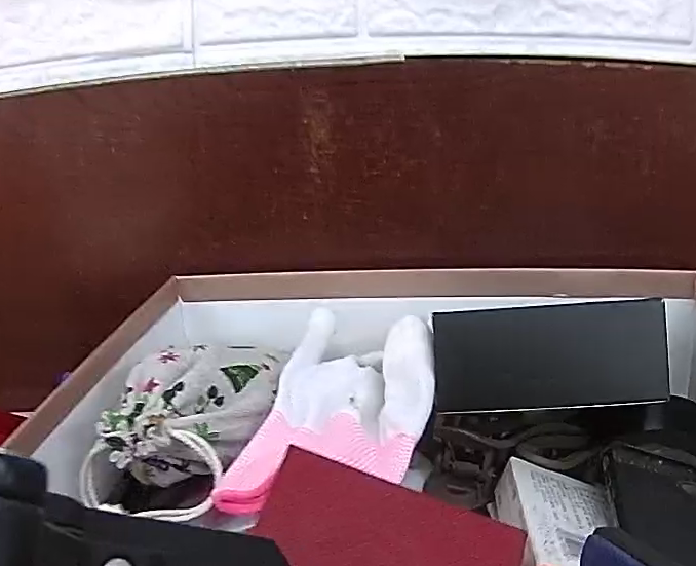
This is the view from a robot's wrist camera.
Find which of pixel (107, 146) and pixel (355, 505) lies farther from the camera. Reply in plain English. Of pixel (107, 146) and pixel (355, 505), the more distant from the viewpoint is pixel (107, 146).
What's the range from the camera to the dark wooden board at (368, 175)? Report lengths in millimetres. Reply in plain English. Seen from the camera, the dark wooden board at (368, 175) lies at a depth of 423 mm.
Say the depth of pixel (64, 376). Report lengths in millimetres. Reply in plain English. The camera is separated from pixel (64, 376) by 493 mm.
Which is the far one, pixel (600, 381) or pixel (349, 353)? Reply in plain English. Of pixel (600, 381) and pixel (349, 353), the more remote from the camera is pixel (349, 353).
How far is pixel (295, 316) from where the picture was taken? Report lengths in millimetres. Reply in plain English. From the lens, pixel (295, 316) is about 431 mm away.
i need the depth for pixel (526, 176)
Report lengths in millimetres. Reply in plain English. Seen from the camera, pixel (526, 176) lies at a depth of 408 mm.
Length of the straight line joining pixel (64, 376) and the dark wooden board at (368, 175)? Report lengths in millimetres. Reply in plain English. The Euclidean distance from pixel (64, 376) to the dark wooden board at (368, 175) measures 247 mm.
